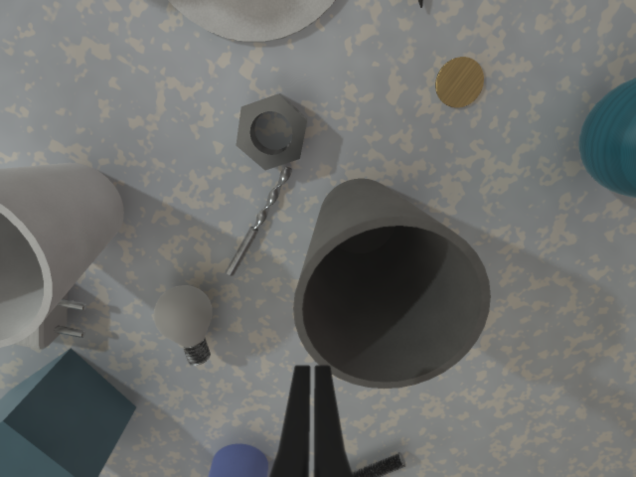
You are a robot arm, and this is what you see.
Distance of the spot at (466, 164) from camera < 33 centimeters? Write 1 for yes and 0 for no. 1
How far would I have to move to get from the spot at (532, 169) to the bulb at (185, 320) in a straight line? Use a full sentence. The Euclidean distance from the spot at (532, 169) to the bulb at (185, 320) measures 20.6 centimeters.
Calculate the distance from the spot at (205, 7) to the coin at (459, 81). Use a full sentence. The estimated distance from the coin at (459, 81) to the spot at (205, 7) is 12.8 centimeters.
